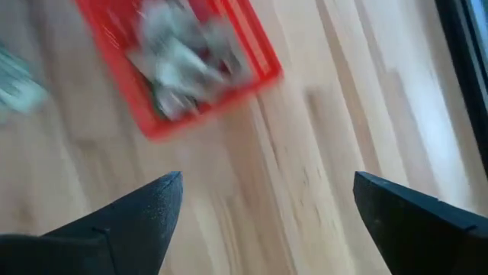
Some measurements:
### I'm trying to aim at the red basket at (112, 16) — tell me the sideways and up/down shift. Tell me briefly.
Approximately 13.5 cm to the left and 8.1 cm up.

### Forward distance along the gripper's axis, fingertips to the red basket? Tell me briefly.
Something like 15.2 cm.

